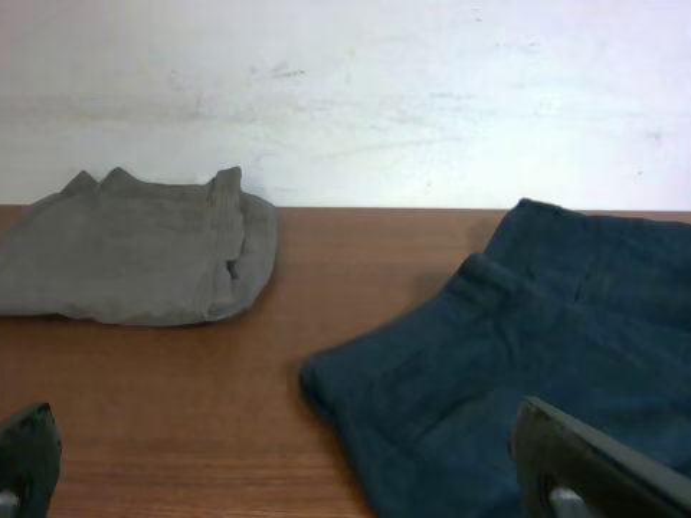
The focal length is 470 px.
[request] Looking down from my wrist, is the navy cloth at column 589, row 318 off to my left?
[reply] No.
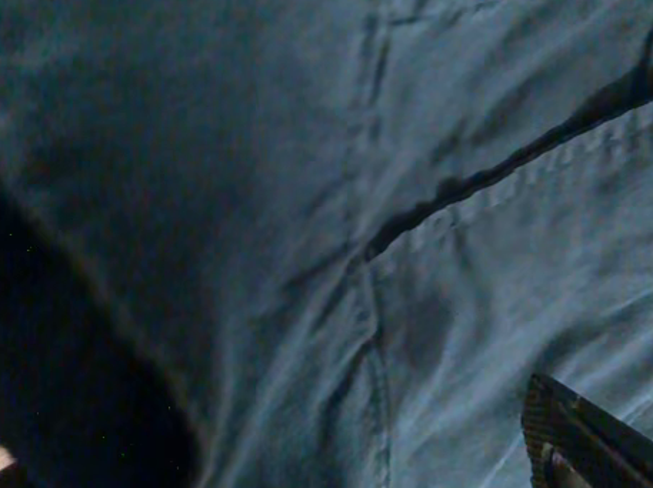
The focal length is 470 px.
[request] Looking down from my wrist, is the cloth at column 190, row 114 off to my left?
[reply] Yes.
